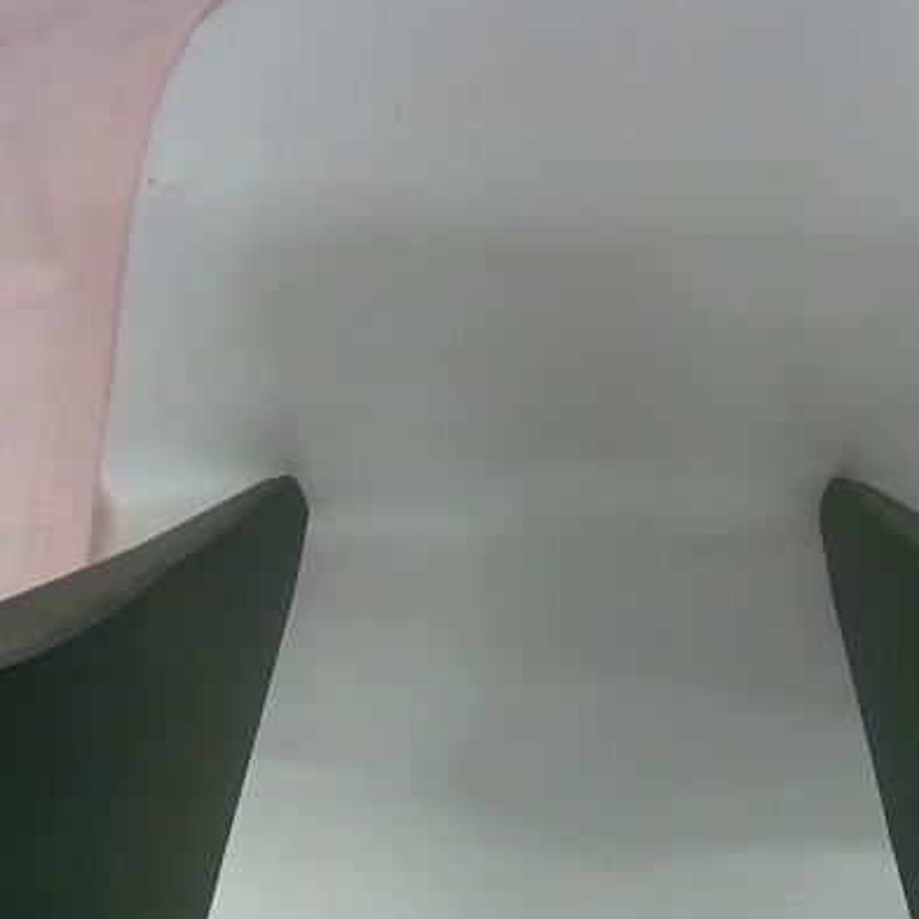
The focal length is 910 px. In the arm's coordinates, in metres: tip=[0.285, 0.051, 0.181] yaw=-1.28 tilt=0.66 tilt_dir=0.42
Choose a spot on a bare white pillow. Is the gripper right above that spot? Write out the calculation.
Bare white pillow: at (749, 174)
Spot straight below the gripper: (559, 498)
Error right in the image ≈ 0.031 m
Error up in the image ≈ 0.053 m
Image right, in the arm's axes = (cos(yaw), sin(yaw)) = (cos(-1.28), sin(-1.28)) = (0.287, -0.958)
Image up, in the arm's axes = (-sin(yaw), cos(yaw)) = (0.958, 0.287)
Move = error right × image right + error up × image up = 0.031 × (0.287, -0.958) + 0.053 × (0.958, 0.287) = (0.060, -0.014) m
Goal = tip + move = (0.285, 0.051) + (0.060, -0.014) = (0.345, 0.037) m
Distance to move = √(0.060² + (-0.014)²) = 0.062 m
Lined up (within 0.02 m)? 0.062 ≥ 0.02, so no
